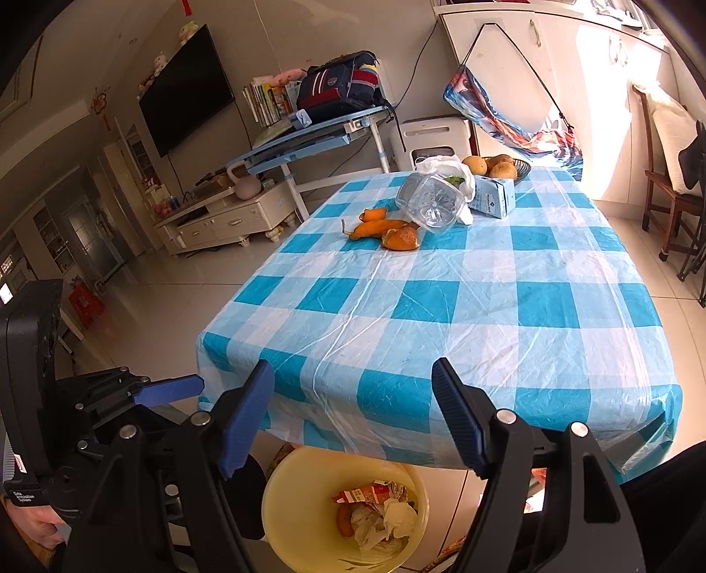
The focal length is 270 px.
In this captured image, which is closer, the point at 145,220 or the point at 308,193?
the point at 308,193

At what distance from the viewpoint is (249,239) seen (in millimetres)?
1837

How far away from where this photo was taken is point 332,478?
16.07 inches

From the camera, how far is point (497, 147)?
90.9 centimetres

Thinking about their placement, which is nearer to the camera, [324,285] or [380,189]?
[324,285]

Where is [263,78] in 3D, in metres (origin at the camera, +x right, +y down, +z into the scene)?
(-0.518, -1.249, 1.127)

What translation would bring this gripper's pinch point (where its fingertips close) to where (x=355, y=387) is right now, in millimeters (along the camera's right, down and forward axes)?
(0, 33, 67)

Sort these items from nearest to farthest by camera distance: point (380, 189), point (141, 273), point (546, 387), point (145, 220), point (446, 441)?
point (546, 387) < point (446, 441) < point (380, 189) < point (141, 273) < point (145, 220)

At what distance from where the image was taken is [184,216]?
199.4 centimetres

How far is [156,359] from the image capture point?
1.146 m

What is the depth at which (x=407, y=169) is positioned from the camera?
116.4 centimetres

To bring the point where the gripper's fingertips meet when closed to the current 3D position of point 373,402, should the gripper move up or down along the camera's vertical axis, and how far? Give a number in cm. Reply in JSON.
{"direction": "down", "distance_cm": 4.2}

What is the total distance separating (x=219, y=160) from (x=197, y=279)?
38.46 inches

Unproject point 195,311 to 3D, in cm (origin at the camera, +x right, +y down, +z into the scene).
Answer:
(-89.2, 9.2, 135.5)

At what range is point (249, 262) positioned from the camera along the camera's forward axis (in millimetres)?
1569

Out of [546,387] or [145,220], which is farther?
[145,220]

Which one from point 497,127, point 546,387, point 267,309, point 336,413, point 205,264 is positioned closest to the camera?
point 546,387

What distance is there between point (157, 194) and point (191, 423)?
319.2 cm

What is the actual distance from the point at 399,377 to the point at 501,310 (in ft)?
0.337

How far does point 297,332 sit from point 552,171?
533 millimetres

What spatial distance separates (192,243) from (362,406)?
7.821 ft

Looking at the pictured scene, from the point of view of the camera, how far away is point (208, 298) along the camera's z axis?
4.674ft

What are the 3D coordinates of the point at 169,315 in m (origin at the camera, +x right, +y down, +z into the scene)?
(-1.184, 0.128, 1.462)

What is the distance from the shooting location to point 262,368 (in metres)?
0.106

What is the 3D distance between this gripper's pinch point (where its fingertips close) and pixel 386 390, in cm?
6.7

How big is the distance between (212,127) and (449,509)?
8.067ft

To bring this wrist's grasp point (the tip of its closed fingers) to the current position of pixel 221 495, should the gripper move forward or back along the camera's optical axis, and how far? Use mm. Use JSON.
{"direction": "back", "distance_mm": 81}
